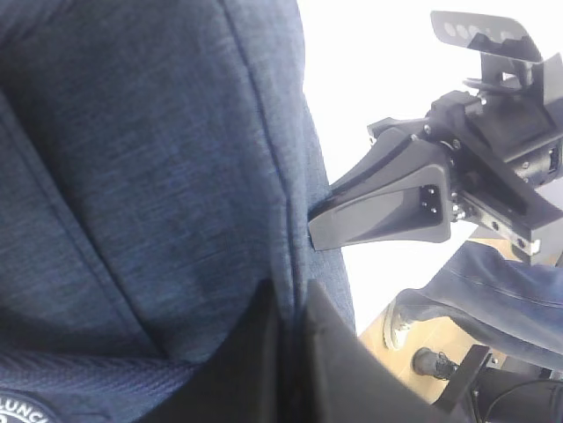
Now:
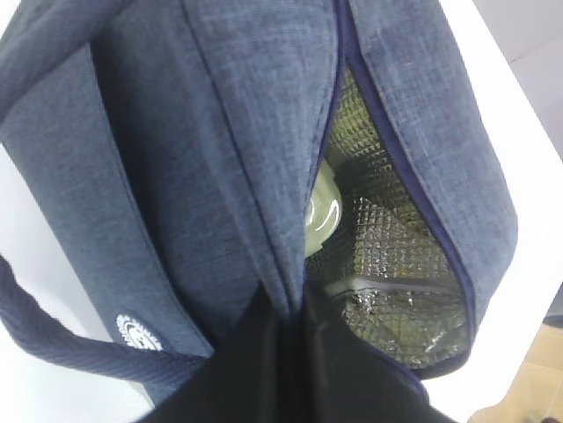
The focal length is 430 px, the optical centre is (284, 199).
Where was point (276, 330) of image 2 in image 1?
on the gripper
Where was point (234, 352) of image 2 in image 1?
on the gripper
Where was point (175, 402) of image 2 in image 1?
on the gripper
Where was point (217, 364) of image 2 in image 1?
on the gripper
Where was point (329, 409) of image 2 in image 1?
on the gripper
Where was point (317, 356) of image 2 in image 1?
on the gripper
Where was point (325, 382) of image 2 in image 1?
on the gripper
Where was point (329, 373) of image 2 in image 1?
on the gripper
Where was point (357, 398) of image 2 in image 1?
on the gripper
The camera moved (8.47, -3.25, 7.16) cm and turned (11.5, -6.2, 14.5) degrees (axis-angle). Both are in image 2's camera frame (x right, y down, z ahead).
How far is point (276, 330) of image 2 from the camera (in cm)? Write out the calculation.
Match in image 1: it moves with the camera, so can't triangulate
Estimated depth ~ 9.1 cm
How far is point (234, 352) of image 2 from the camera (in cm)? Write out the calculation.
Match in image 1: it moves with the camera, so can't triangulate
Estimated depth ~ 8.2 cm
